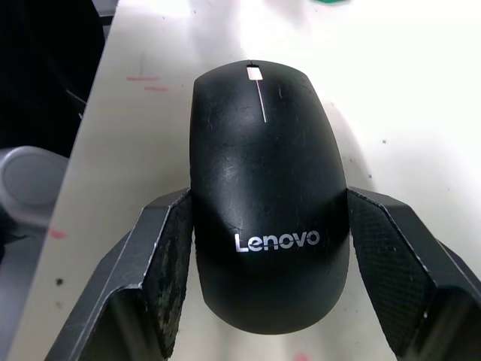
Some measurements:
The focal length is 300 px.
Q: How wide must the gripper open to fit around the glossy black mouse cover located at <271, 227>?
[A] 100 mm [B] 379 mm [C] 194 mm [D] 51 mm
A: D
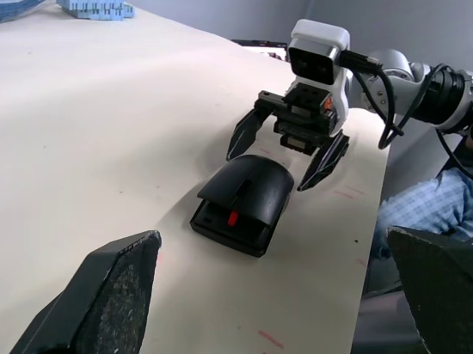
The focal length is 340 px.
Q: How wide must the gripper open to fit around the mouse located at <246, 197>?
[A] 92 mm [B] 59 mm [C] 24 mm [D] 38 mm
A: B
